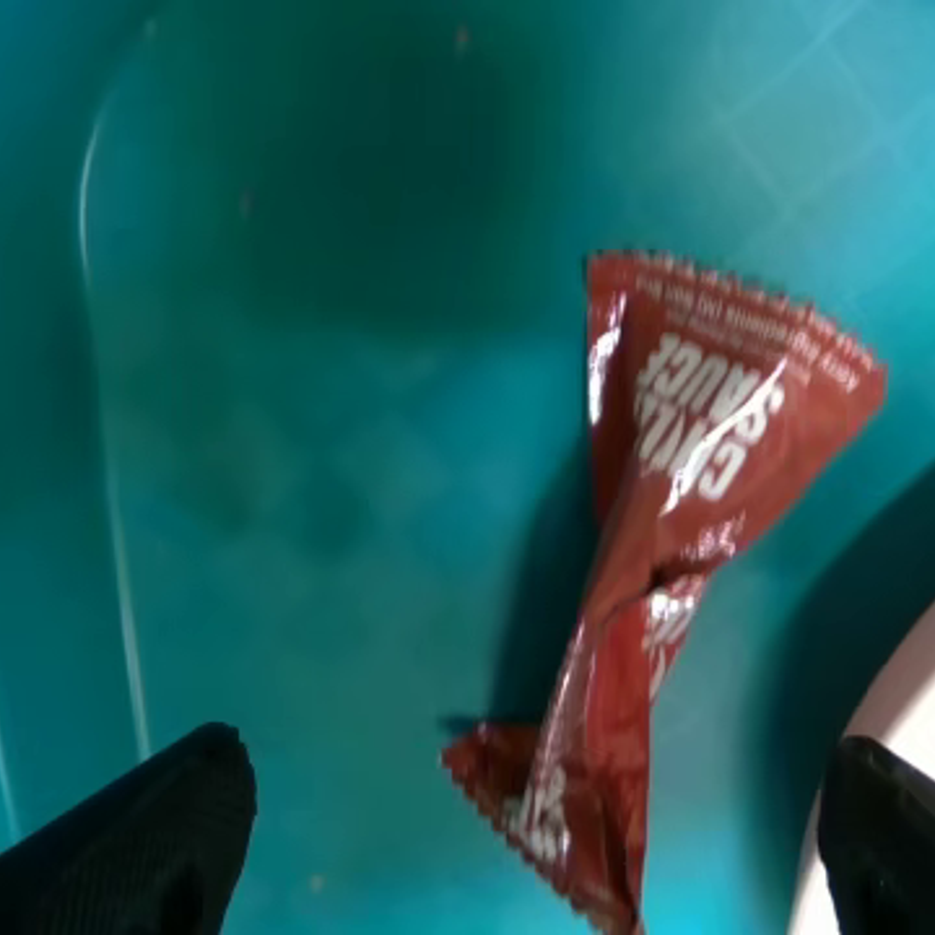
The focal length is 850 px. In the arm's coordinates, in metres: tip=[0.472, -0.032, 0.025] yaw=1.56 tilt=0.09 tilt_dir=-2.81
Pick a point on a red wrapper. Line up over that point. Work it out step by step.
Red wrapper: at (733, 388)
Going straight down, the gripper lands at: (532, 723)
Offset right in the picture ≈ 0.021 m
Offset up in the picture ≈ 0.043 m
Picture right, in the arm's axes = (cos(yaw), sin(yaw)) = (cos(1.56), sin(1.56)) = (0.011, 1.000)
Picture up, in the arm's axes = (-sin(yaw), cos(yaw)) = (-1.000, 0.011)
Move = offset right × picture right + offset up × picture up = 0.021 × (0.011, 1.000) + 0.043 × (-1.000, 0.011) = (-0.043, 0.021) m
New position = tip + move = (0.472, -0.032) + (-0.043, 0.021) = (0.429, -0.011) m
Distance to move = √((-0.043)² + 0.021²) = 0.048 m
Lined up before moving (within 0.02 m)? 0.048 ≥ 0.02, so no
